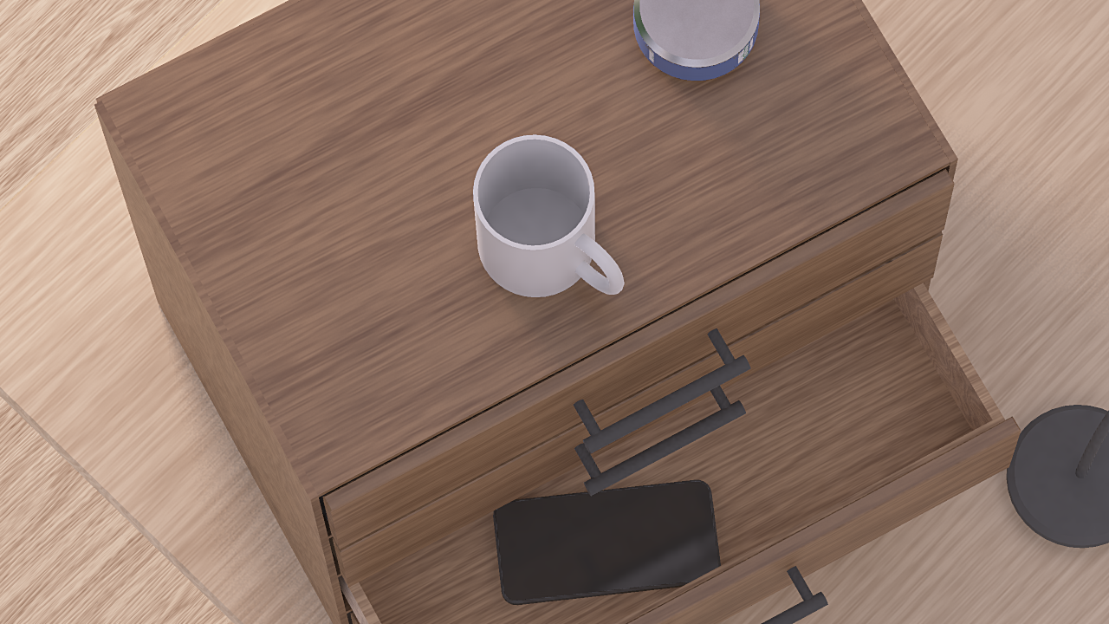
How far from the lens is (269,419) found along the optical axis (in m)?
2.978

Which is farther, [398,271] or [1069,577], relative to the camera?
[1069,577]

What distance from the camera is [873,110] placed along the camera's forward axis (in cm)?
303.8

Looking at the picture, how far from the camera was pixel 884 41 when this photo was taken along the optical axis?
10.013 ft

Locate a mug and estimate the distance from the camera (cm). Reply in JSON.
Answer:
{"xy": [539, 219], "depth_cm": 301.3}

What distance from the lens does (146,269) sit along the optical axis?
137.01 inches

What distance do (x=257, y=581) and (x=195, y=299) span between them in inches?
16.23

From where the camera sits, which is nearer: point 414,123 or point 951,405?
point 414,123

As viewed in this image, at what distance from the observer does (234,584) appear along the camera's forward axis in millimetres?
3405

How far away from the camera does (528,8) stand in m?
3.062

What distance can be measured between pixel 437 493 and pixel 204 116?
30.1cm

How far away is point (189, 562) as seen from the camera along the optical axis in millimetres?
3411

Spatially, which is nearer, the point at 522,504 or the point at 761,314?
the point at 761,314

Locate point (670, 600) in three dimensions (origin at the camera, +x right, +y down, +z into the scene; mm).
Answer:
(82, 203, 3174)

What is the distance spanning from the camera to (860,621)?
133.50 inches

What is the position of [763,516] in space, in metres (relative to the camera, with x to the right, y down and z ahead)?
(0.153, 0.150, 3.293)

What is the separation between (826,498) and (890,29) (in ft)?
1.421

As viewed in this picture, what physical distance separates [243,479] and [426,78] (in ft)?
1.640
